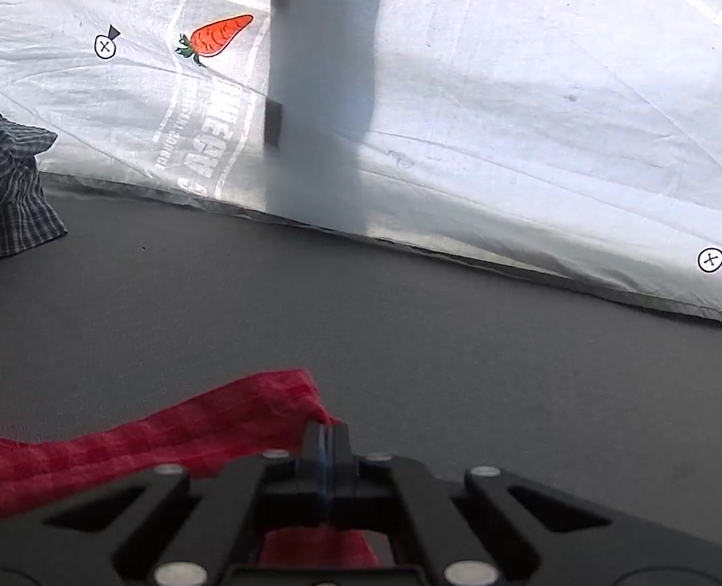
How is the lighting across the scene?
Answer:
Bright at the top, darker below
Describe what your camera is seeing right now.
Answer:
A black gripper is at a red checked cloth on a dark grey surface, with a dark checked cloth at the left and a white sheet printed with a carrot across the top.
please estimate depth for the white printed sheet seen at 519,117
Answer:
~351 mm.
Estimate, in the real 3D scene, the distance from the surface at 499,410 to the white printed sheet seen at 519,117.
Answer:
~223 mm.
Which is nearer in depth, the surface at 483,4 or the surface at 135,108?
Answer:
The surface at 483,4.
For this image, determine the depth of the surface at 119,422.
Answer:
~219 mm.
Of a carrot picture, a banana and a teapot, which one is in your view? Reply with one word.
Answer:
Carrot
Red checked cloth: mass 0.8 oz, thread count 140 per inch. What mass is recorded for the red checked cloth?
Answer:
The red checked cloth's mass is recorded as 0.8 oz.
